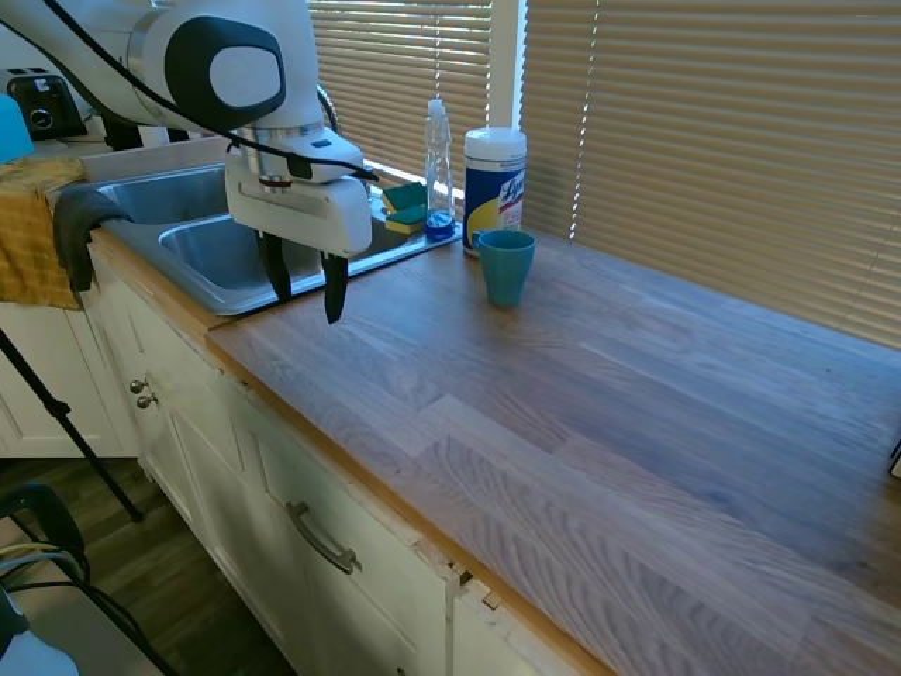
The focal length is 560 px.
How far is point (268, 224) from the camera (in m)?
0.627
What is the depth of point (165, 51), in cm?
42.4
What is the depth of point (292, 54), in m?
0.506
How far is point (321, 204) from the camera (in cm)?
56.4
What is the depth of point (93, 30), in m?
0.461
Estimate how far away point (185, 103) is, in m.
0.438
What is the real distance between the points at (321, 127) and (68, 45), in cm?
21.3
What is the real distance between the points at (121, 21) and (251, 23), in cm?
10.3
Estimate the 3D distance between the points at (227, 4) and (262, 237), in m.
0.257
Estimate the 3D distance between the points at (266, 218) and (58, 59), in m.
0.223
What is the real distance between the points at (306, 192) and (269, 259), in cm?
14.5
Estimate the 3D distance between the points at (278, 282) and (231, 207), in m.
0.101
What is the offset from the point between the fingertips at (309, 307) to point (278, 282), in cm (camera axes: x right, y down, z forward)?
-3.8, -3.1, -0.1
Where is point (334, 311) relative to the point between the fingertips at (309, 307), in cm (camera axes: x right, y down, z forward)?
3.8, 0.7, -3.3
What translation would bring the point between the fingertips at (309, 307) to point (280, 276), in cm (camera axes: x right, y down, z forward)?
-3.5, -3.8, 0.0
